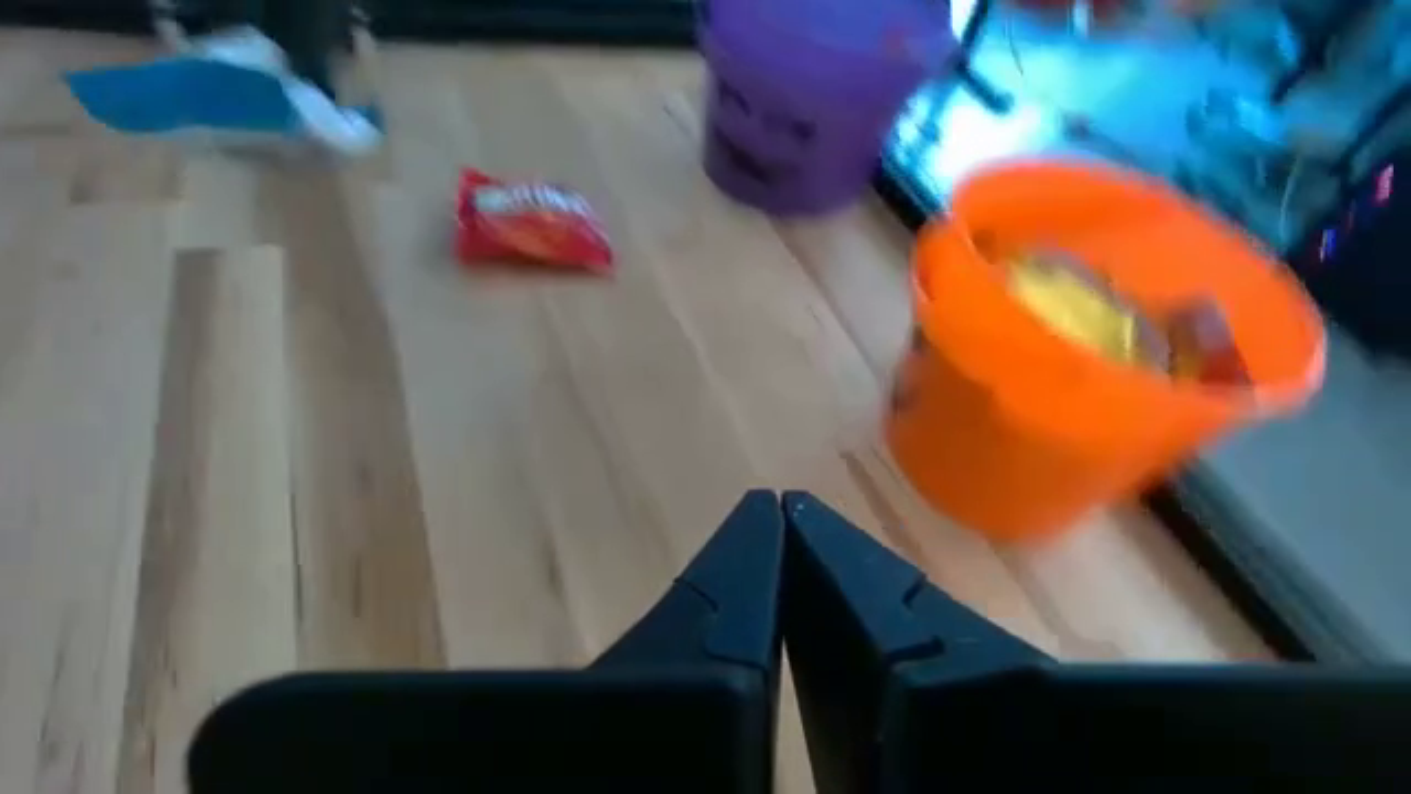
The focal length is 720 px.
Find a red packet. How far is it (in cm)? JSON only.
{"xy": [534, 221], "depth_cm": 37.1}
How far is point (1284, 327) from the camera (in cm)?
27.3
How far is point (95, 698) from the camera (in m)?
0.207
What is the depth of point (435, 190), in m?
0.398
